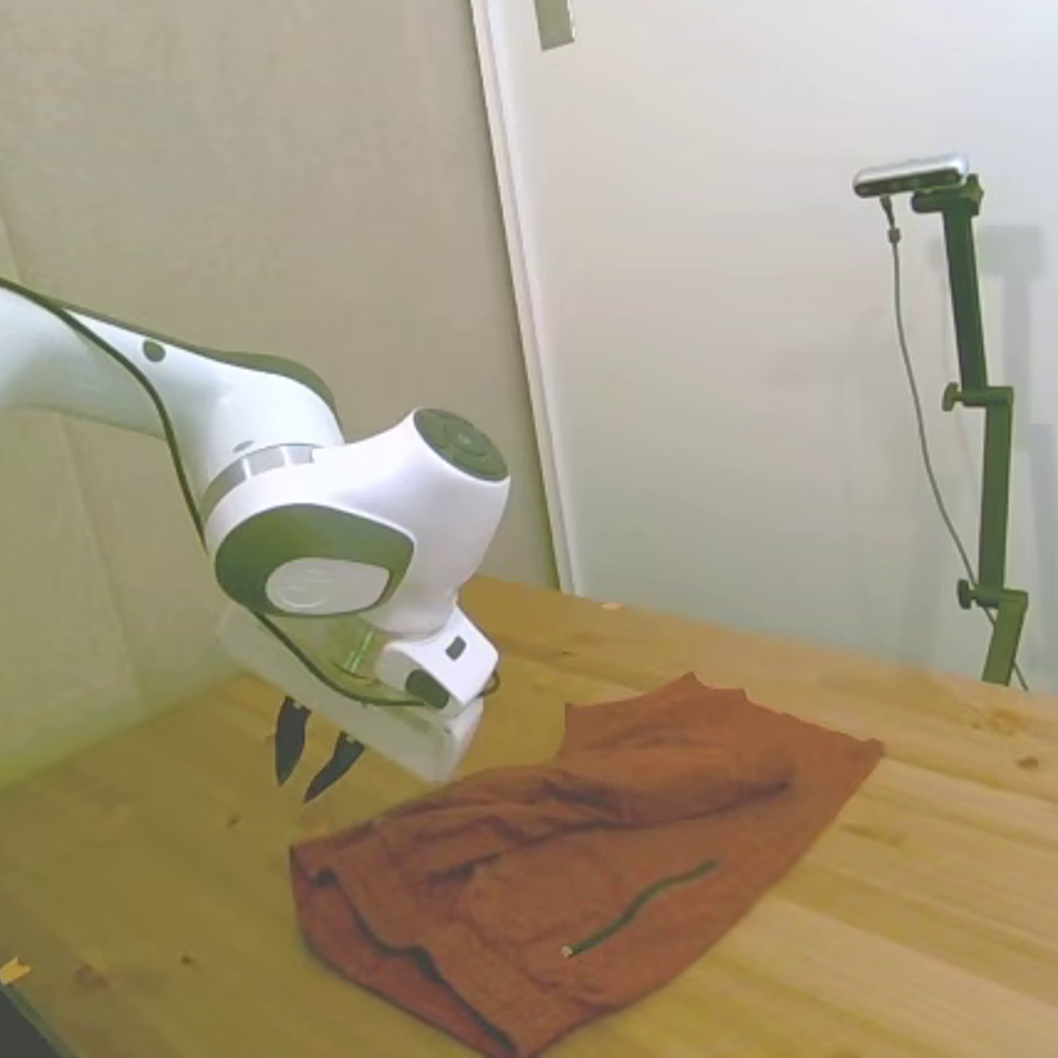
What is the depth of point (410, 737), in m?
0.684
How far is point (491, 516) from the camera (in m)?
0.605
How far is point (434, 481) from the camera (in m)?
0.572
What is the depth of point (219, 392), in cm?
59.7
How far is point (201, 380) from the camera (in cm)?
59.0
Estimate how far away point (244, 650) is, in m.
0.702
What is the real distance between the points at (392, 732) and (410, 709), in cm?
2.4
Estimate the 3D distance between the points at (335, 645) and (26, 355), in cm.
26.2
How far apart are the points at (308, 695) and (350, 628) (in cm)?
10.3
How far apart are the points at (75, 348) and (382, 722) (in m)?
0.321
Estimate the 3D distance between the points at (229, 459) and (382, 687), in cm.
20.5
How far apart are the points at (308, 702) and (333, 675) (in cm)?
3.7
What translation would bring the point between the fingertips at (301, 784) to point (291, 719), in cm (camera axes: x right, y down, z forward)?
0.4, -6.0, -3.8
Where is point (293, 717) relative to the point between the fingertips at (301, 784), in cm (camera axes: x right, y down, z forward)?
0.7, -6.3, -4.0
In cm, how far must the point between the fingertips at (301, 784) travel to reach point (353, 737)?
9.0
